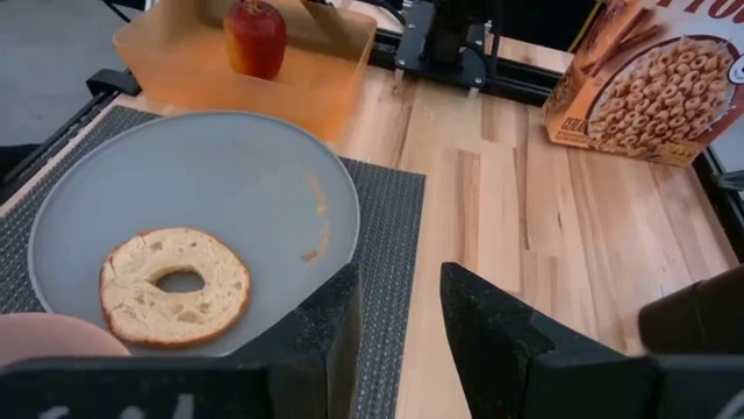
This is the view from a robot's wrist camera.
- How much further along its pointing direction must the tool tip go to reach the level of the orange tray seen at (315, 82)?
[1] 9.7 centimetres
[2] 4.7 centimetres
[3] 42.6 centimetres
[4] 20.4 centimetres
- 3
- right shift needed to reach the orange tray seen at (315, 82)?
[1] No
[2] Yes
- 1
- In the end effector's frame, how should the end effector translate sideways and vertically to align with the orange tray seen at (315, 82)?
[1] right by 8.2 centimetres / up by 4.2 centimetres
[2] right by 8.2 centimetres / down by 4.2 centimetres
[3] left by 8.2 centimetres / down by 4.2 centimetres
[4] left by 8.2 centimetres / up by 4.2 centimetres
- 4
